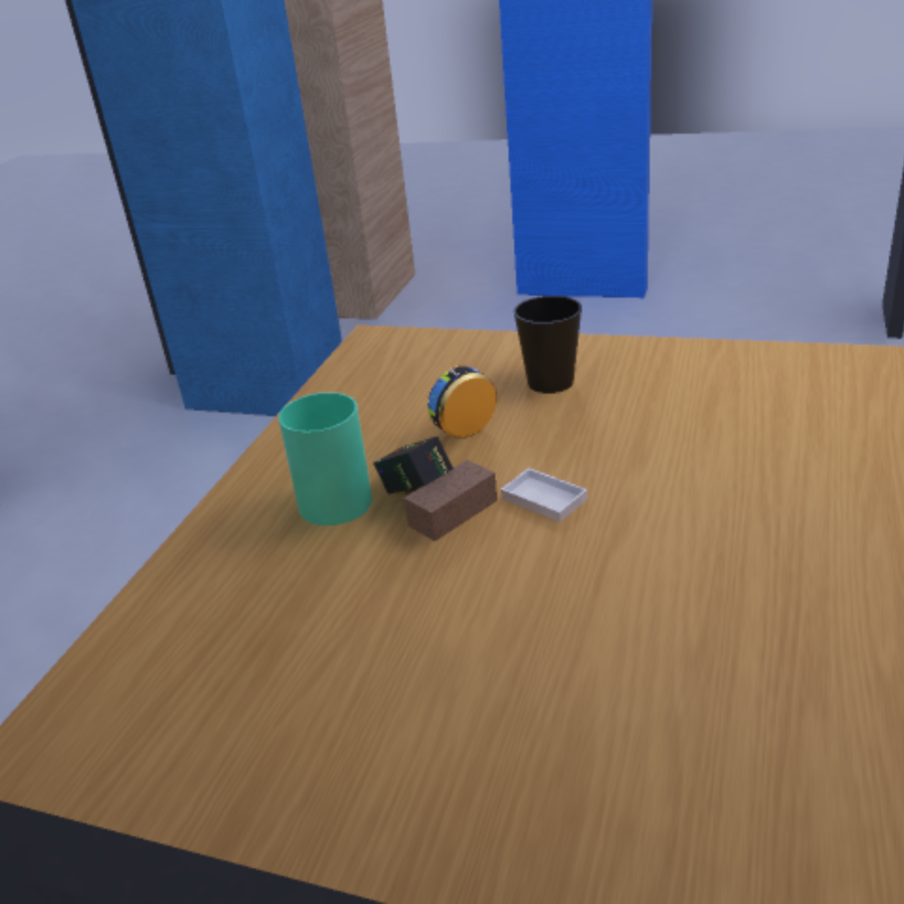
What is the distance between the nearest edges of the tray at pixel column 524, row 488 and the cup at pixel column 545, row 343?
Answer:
Approx. 19.6 centimetres.
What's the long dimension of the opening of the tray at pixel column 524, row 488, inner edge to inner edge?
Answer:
Approx. 7.5 centimetres.
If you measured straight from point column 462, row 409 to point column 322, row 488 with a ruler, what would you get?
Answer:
Approx. 22.0 centimetres.
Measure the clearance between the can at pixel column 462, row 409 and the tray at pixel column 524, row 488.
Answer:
Approx. 11.7 centimetres.
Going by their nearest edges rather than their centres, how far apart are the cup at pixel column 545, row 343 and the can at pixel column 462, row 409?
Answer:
Approx. 8.0 centimetres.
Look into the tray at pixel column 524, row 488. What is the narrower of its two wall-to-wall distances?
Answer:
Approx. 4.7 centimetres.
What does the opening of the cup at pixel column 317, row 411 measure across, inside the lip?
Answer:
Approx. 8.1 centimetres.
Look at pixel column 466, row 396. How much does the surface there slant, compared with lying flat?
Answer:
Approx. 90°.
